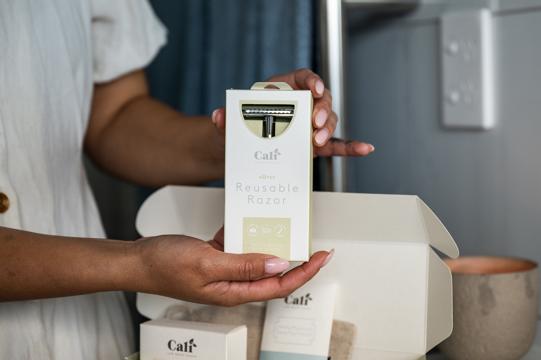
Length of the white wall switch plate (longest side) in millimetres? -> 125
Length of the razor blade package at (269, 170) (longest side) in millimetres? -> 126
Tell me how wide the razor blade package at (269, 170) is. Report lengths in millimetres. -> 64
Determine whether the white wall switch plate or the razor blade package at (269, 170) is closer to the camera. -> razor blade package
